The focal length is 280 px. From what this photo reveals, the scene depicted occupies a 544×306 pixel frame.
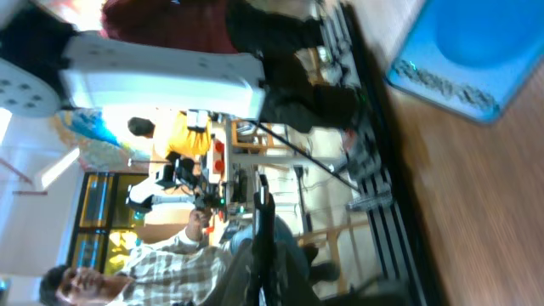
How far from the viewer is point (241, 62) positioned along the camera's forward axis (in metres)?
0.323

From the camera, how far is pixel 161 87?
0.974 feet

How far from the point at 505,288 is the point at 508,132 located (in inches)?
4.96

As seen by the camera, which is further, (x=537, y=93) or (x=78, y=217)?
(x=78, y=217)

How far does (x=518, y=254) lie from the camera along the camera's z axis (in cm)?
21.2

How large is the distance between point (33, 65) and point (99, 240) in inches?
170.11

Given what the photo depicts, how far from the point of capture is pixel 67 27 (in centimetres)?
28.1

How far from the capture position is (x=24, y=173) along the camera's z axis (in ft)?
10.229

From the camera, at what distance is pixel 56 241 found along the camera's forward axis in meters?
3.559

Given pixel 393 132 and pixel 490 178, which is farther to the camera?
pixel 393 132

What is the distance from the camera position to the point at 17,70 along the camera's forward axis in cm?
23.7

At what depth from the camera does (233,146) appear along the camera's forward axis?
149.4 cm

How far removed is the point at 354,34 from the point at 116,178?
174.33 inches

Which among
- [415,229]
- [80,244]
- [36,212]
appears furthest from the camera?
[80,244]

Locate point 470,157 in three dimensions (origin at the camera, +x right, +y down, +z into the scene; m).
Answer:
(0.185, 0.005, 0.252)

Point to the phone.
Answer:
(476, 50)

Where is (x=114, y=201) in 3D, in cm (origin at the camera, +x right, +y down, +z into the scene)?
(-224.7, 70.8, 397.2)

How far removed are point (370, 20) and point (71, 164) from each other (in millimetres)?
4580
